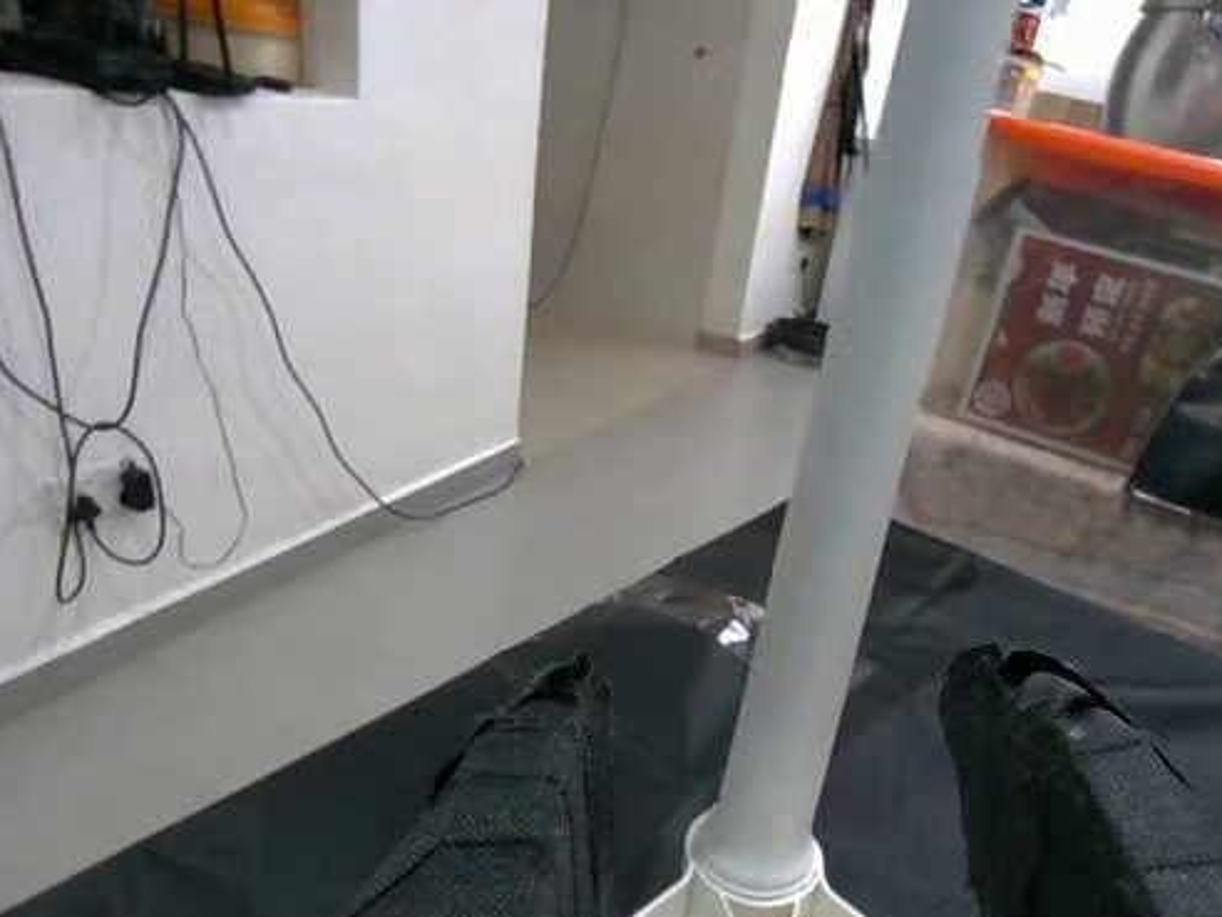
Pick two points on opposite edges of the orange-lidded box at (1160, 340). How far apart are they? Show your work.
Physical size ~ 25.8 cm
Endpoints: (1136, 454), (1199, 157)
Size in the image = sqrt((1199 - 1136)**2 + (454 - 157)**2) = 304 px
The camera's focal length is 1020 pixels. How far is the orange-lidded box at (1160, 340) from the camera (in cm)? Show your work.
Depth = focal length * physical size / size in the image = 1020 * 25.8 / 304 = 86.6 cm
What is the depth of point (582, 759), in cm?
8.4
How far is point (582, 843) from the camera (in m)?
0.082
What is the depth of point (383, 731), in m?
0.465
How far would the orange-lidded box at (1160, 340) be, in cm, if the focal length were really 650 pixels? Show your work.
Depth = focal length * physical size / size in the image = 650 * 25.8 / 304 = 55.2 cm
